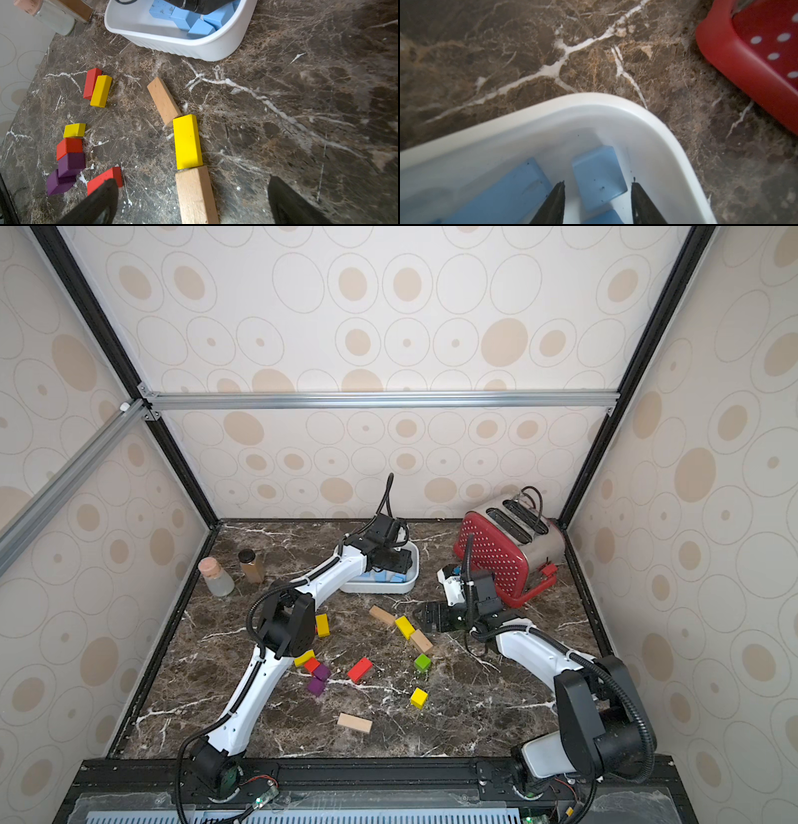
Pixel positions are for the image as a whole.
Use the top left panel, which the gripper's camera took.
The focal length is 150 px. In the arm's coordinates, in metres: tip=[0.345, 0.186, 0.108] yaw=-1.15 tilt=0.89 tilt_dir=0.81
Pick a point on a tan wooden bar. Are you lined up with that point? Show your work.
Tan wooden bar: pixel (197, 199)
Where the gripper would land if lowered vertically: (228, 172)
Error right in the picture: about -0.026 m
Error up in the picture: about -0.022 m
Picture right, in the arm's axes = (cos(yaw), sin(yaw)) = (cos(-1.15), sin(-1.15)) = (0.408, -0.913)
Picture up, in the arm's axes = (-sin(yaw), cos(yaw)) = (0.913, 0.408)
Move = error right * picture right + error up * picture up = -0.026 * (0.408, -0.913) + (-0.022) * (0.913, 0.408) = (-0.031, 0.015) m
Goal = tip + move = (0.345, 0.186) + (-0.031, 0.015) = (0.314, 0.201) m
Length of the move = sqrt((-0.031)^2 + 0.015^2) = 0.034 m
Lined up (within 0.02 m)? 0.034 >= 0.02, so no
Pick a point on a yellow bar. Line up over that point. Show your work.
Yellow bar: pixel (187, 142)
Where the gripper would land if lowered vertically: (228, 172)
Error right in the picture: about -0.045 m
Error up in the picture: about 0.031 m
Picture right, in the arm's axes = (cos(yaw), sin(yaw)) = (cos(-1.15), sin(-1.15)) = (0.408, -0.913)
Picture up, in the arm's axes = (-sin(yaw), cos(yaw)) = (0.913, 0.408)
Move = error right * picture right + error up * picture up = -0.045 * (0.408, -0.913) + 0.031 * (0.913, 0.408) = (0.010, 0.054) m
Goal = tip + move = (0.345, 0.186) + (0.010, 0.054) = (0.355, 0.240) m
Length of the move = sqrt(0.010^2 + 0.054^2) = 0.055 m
Lined up to begin with (within 0.02 m)? 0.055 >= 0.02, so no
